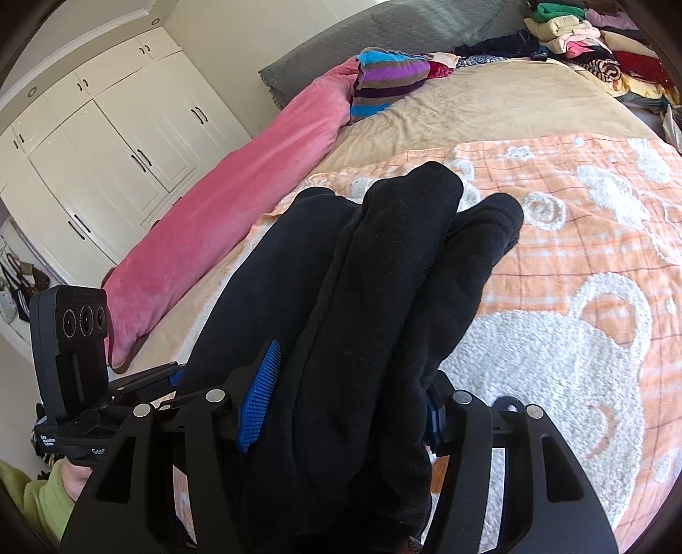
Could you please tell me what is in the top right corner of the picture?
A pile of folded clothes.
Please verify whether the lens is less than 80 centimetres from the beige bed @ (489, 111). True or false?
true
From where the camera is, is the pink bolster @ (222, 204) the more distant one compared to the spot at (173, 133)? True or false?
false
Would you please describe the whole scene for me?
A gripper is holding a folded black piece of fabric above a bed in a bedroom. The bed has a beige cover and an orange checked blanket with white fluffy designs, along with a long pink cushion and piles of fabric. White cupboards with dark handles stand against the wall on the left.
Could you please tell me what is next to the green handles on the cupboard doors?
The handles on the white cupboard doors are actually black, not green.
